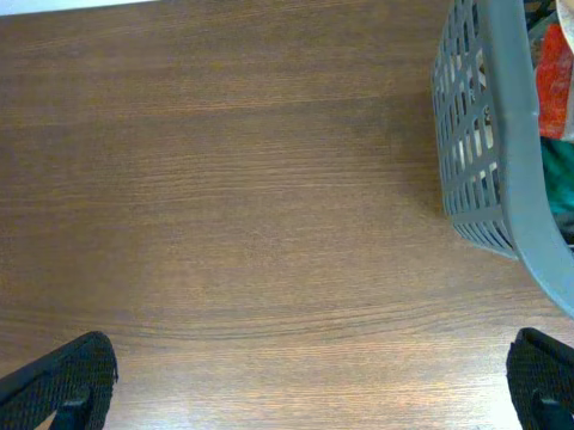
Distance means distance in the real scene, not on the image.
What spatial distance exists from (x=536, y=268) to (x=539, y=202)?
0.091 ft

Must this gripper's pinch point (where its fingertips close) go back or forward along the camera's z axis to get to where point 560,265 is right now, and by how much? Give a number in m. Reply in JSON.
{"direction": "forward", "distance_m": 0.058}

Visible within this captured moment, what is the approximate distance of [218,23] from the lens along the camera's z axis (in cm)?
48.3

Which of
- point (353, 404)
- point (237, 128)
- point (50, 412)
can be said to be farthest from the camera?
point (237, 128)

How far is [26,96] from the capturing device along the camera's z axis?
1.670 feet

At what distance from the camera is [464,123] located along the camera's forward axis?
271mm

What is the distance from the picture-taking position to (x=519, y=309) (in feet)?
1.327

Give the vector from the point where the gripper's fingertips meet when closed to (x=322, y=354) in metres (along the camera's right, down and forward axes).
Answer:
(0.032, 0.121, 0.336)

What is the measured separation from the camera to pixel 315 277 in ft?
1.441

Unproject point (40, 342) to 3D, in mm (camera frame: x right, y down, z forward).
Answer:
(-287, 149, 477)

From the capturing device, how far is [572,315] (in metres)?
0.152

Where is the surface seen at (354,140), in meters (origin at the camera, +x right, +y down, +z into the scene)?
(0.079, -0.087, 0.447)

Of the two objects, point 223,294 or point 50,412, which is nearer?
point 50,412

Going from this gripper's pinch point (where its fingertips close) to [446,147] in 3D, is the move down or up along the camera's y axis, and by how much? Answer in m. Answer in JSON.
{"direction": "up", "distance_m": 0.099}

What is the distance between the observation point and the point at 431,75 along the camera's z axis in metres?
0.441

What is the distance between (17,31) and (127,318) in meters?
0.388

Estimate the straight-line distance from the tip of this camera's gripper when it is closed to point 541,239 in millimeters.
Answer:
118

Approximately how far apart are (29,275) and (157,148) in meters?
0.214

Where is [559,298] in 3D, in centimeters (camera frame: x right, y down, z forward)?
(11.4, 3.5, 15.2)

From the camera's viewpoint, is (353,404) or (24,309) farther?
(24,309)

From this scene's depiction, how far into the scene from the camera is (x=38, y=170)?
1.633 ft

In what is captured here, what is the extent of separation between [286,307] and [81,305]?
0.241 m

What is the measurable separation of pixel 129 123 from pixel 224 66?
0.439ft

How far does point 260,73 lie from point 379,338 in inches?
13.35

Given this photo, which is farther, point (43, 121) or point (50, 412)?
point (43, 121)

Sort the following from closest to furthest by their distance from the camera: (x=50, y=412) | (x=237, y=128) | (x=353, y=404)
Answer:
(x=50, y=412)
(x=353, y=404)
(x=237, y=128)

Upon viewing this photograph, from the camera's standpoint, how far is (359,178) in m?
0.442
